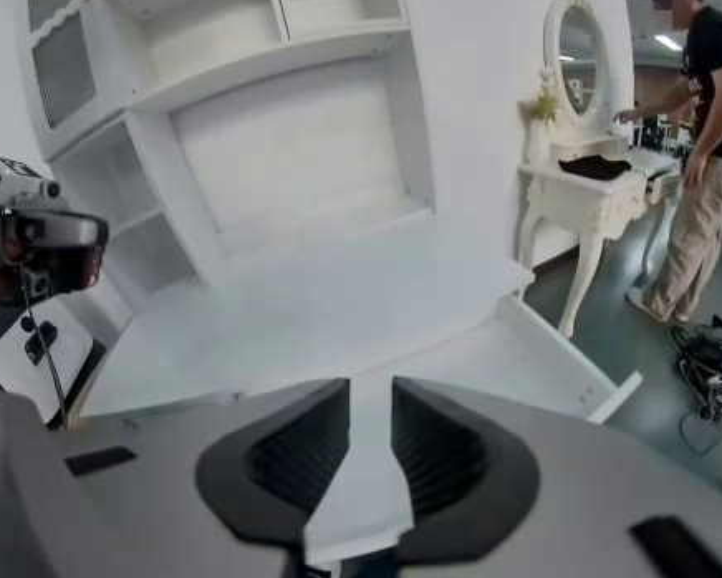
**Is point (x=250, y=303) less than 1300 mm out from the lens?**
Yes.

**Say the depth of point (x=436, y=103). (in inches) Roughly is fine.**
I'd say 29 in.

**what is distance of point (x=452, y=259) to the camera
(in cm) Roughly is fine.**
Roughly 53 cm from the viewpoint.

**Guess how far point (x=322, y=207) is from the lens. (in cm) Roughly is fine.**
Close to 84 cm.

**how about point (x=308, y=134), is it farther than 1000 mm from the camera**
No.

